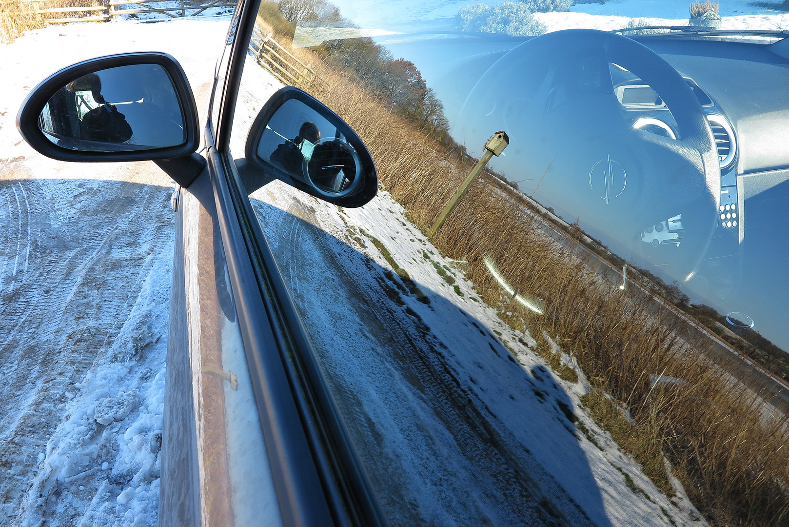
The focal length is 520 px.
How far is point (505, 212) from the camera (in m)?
0.399
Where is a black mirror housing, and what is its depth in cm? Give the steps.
Pixel: (121, 149)
Endpoints: (16, 115), (196, 108)
Size in the image = sqrt((196 - 16)^2 + (115 - 108)^2) = 180 px
True size: about 22.5 cm
Depth = focal length * true size / size in the image = 520 * 22.5 / 180 = 65.0 cm
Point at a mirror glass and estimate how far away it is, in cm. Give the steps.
Pixel: (116, 111)
Endpoints: (39, 118), (179, 105)
Size in the image = sqrt((179 - 39)^2 + (118 - 105)^2) = 141 px
True size: about 17.9 cm
Depth = focal length * true size / size in the image = 520 * 17.9 / 141 = 66.0 cm
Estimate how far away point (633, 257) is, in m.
0.332
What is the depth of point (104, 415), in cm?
84.6
